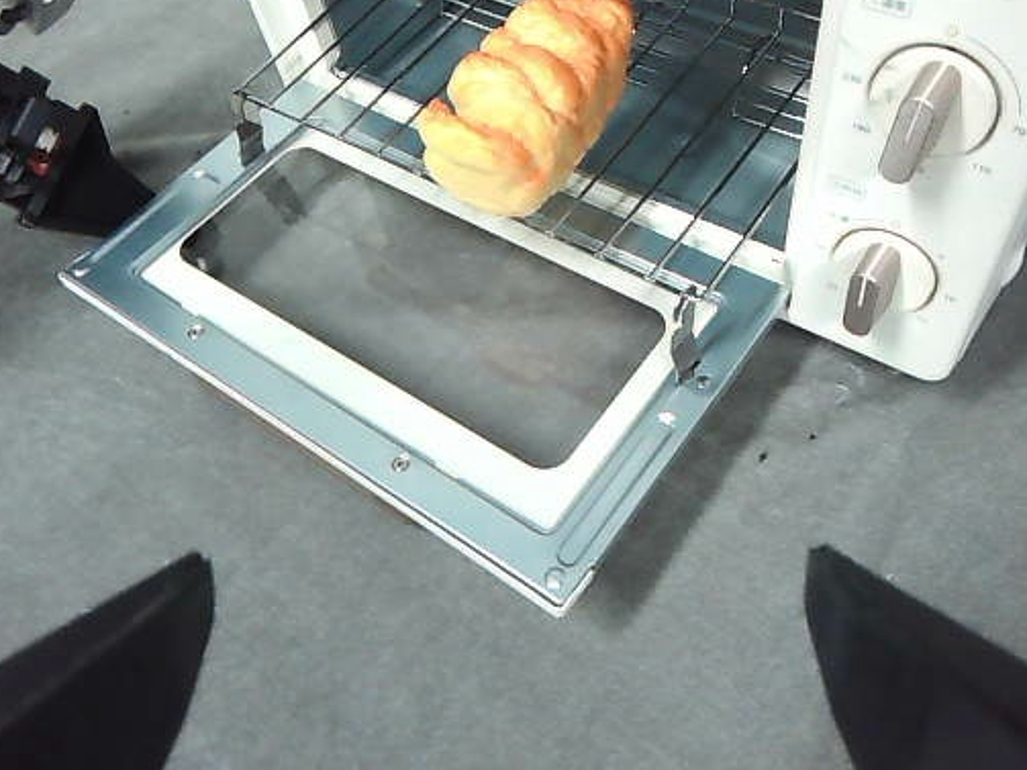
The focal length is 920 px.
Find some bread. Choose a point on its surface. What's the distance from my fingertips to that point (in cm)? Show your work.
Where the fingertips would meet: pixel (515, 579), depth ≈ 12.3 cm
Bread: pixel (529, 66), depth ≈ 34.9 cm
Forward = object depth − fingertip depth = 34.9 − 12.3 = 22.6 cm
Right of the fingertips ≈ 0.7 cm
Down from the fingertips ≈ -14.0 cm
Straight-line distance = √(forward² + right² + down²) = √(22.6² + 0.7² + (-14.0)²) = 26.6 cm
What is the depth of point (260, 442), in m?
0.416
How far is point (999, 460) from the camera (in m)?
0.362
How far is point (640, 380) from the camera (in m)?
0.367
